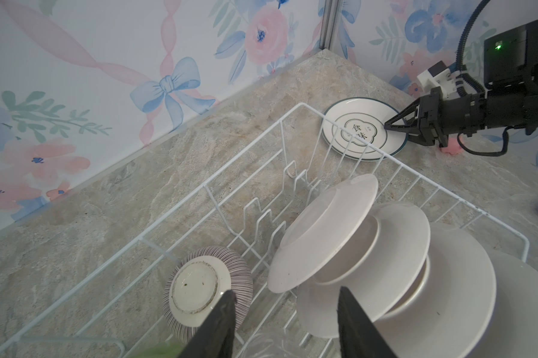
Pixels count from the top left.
Prompt: Is the striped ribbed bowl located at (205,289) leftward or rightward of the gripper?
Response: Left

